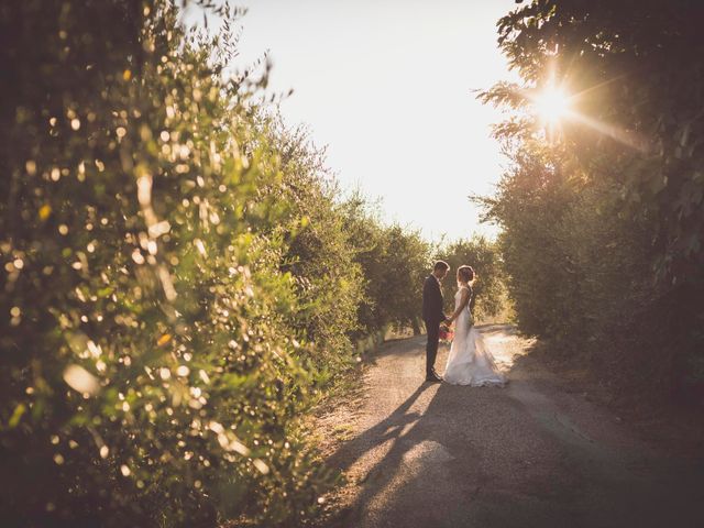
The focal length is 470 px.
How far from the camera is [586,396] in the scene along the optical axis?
31.0ft

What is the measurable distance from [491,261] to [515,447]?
30.7 meters

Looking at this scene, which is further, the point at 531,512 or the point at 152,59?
the point at 531,512

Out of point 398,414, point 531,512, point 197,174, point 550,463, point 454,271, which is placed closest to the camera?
point 197,174

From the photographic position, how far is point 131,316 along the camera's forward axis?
2.29 metres

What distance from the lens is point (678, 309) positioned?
7.31m

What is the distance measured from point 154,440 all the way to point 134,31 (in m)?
2.14

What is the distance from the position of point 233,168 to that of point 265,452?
1606mm

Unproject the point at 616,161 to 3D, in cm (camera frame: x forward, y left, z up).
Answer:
(681, -381, 148)

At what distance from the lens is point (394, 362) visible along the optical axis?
1585cm

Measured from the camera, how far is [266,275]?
411cm

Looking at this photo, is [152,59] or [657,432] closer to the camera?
[152,59]

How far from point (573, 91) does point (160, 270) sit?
243 inches

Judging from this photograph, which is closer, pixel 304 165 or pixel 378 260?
pixel 304 165

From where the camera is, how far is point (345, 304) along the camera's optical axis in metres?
11.5

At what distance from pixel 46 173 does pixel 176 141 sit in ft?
1.96

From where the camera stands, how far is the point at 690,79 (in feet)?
16.5

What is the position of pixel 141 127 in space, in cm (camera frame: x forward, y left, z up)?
(218, 97, 63)

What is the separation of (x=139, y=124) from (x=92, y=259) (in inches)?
26.4

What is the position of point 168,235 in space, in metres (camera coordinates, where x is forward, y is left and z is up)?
(2.36, 0.91, 0.14)

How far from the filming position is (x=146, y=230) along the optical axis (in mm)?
2189

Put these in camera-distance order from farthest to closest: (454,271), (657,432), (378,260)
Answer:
(454,271), (378,260), (657,432)

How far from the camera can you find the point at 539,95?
7352mm
